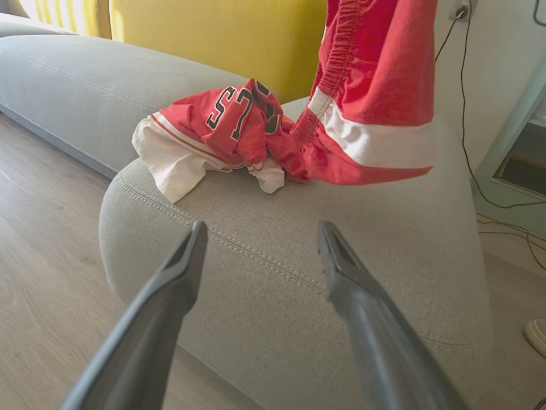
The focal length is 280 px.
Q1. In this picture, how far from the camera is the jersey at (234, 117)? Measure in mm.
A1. 327 millimetres or so.

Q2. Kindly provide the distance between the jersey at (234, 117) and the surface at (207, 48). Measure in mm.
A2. It's about 1034 millimetres.

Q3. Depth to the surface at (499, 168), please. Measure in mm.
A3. I'd say 1181 millimetres.

